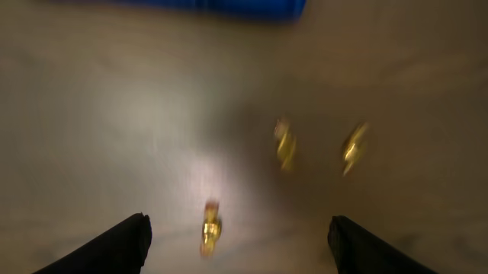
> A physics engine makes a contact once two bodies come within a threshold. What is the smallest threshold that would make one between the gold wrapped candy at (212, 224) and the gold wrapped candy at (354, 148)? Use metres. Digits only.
0.15
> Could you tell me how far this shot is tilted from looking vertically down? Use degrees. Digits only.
6
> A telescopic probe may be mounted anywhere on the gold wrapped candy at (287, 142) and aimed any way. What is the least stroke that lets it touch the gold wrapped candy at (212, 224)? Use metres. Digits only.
0.08
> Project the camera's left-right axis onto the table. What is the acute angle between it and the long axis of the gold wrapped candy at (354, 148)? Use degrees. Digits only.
77
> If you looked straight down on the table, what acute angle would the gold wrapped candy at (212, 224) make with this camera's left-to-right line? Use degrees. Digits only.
85
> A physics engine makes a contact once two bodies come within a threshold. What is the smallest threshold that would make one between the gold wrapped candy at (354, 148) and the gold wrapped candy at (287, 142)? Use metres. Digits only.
0.06
